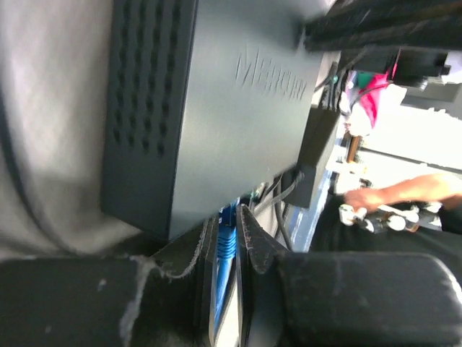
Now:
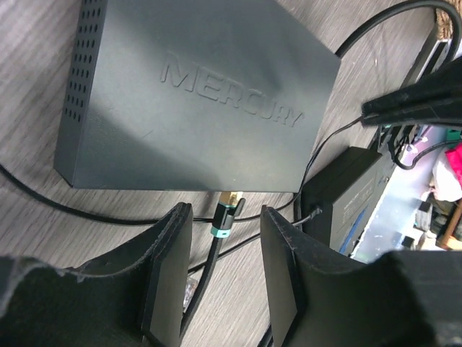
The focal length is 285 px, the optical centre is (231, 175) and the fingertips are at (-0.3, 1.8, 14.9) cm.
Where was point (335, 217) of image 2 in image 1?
[316, 177]
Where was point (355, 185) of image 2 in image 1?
[327, 144]
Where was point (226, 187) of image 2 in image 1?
[263, 179]
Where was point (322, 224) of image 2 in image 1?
[306, 187]
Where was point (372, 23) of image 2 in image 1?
out of view
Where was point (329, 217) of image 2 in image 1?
[312, 179]
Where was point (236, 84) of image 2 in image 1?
[277, 65]
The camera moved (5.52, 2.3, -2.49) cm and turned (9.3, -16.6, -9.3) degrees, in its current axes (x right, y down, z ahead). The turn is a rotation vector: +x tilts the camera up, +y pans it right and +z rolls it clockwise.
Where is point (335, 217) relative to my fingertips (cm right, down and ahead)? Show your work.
Same point in image 1: (316, 177)
Lens distortion: small
Without the rotation = (316, 177) rotated by (-9.3, 16.6, 9.3) degrees = (414, 251)
Shift in x = 414 − 335 = 79 px
Pixels from centre = 414 − 231 = 183 px
Depth = (focal length × move right − pixels from centre × move ahead) ÷ shift = (285 × 5.52 − 183 × (-2.49)) ÷ 79 = (1573.2 − (-455.67)) ÷ 79 = 2028.87 ÷ 79 = 25.7 cm
Right of the camera = (x − centre x) × depth ÷ focal length = (335 − 231) × 25.7 ÷ 285 = 9.4 cm
Down from the camera = (y − centre y) × depth ÷ focal length = (217 − 175) × 25.7 ÷ 285 = 3.8 cm
Offset = (right, down, depth) − fingertips = (9.4, 3.8, 25.7) − (-0.3, 1.8, 14.9) = (9.7, 2.0, 10.8) cm
Would the fingertips close on that exact spot? no
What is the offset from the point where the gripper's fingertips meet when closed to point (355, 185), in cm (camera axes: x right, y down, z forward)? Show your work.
Same point in image 1: (327, 144)
Lens distortion: small
Without the rotation = (327, 144) rotated by (-9.3, 16.6, 9.3) degrees = (433, 215)
Shift in x = 433 − 355 = 78 px
Pixels from centre = 433 − 231 = 202 px
Depth = (focal length × move right − pixels from centre × move ahead) ÷ shift = (285 × 5.52 − 202 × (-2.49)) ÷ 78 = (1573.2 − (-502.98)) ÷ 78 = 2076.18 ÷ 78 = 26.6 cm
Right of the camera = (x − centre x) × depth ÷ focal length = (355 − 231) × 26.6 ÷ 285 = 11.6 cm
Down from the camera = (y − centre y) × depth ÷ focal length = (185 − 175) × 26.6 ÷ 285 = 0.9 cm
Offset = (right, down, depth) − fingertips = (11.6, 0.9, 26.6) − (-0.3, 1.8, 14.9) = (11.9, -0.9, 11.7) cm
Would the fingertips close on that exact spot? no
